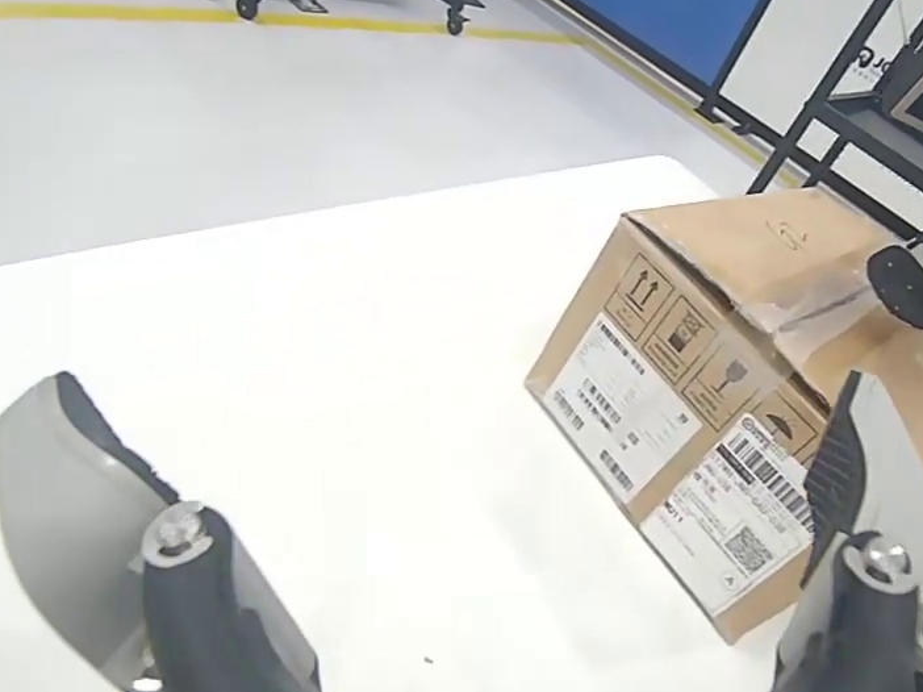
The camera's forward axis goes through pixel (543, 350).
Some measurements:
Q1. In centimetres, what is the displacement from the camera's optical center to the white label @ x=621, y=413? Use the axes x right, y down, z forward.
A1. (5.5, 4.0, 42.8)

